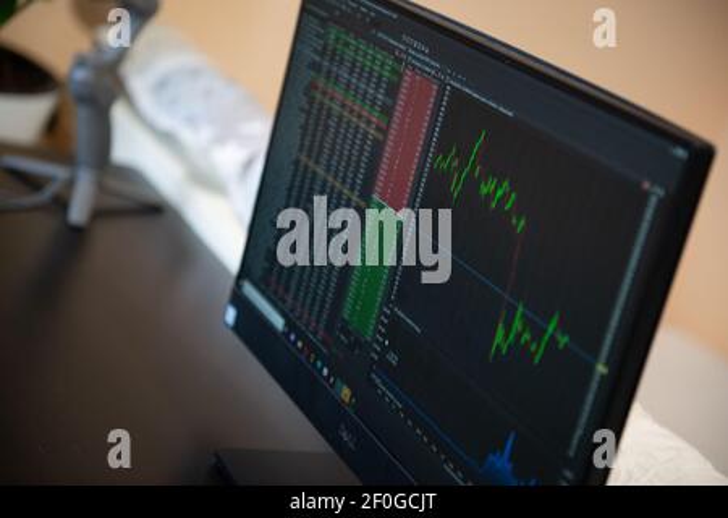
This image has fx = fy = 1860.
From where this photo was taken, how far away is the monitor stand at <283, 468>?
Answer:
Roughly 1.97 meters
